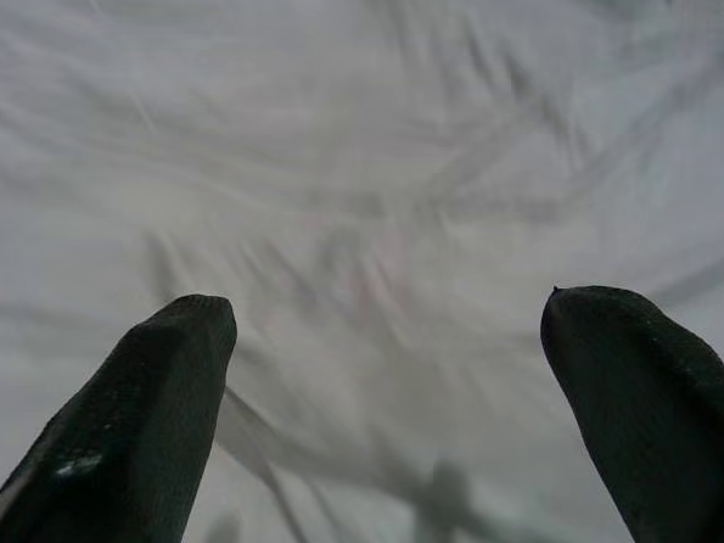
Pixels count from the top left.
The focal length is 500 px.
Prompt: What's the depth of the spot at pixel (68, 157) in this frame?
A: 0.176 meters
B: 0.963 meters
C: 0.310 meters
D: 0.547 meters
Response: C: 0.310 meters

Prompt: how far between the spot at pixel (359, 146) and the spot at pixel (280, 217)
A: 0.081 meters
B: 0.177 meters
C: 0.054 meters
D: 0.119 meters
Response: A: 0.081 meters

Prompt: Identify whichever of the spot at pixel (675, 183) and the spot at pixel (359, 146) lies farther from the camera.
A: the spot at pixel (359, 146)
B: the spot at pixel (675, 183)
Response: A: the spot at pixel (359, 146)

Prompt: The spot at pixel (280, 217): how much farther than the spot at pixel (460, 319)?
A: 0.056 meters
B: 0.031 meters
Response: A: 0.056 meters

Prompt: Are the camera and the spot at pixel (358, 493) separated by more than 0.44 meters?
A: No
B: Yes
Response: A: No

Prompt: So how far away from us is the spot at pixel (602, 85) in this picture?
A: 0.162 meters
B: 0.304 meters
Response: B: 0.304 meters

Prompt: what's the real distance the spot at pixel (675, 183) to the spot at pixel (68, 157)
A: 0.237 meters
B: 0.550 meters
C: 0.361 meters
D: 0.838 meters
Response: C: 0.361 meters

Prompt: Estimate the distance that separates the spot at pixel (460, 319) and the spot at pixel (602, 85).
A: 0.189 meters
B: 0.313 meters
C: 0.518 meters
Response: A: 0.189 meters

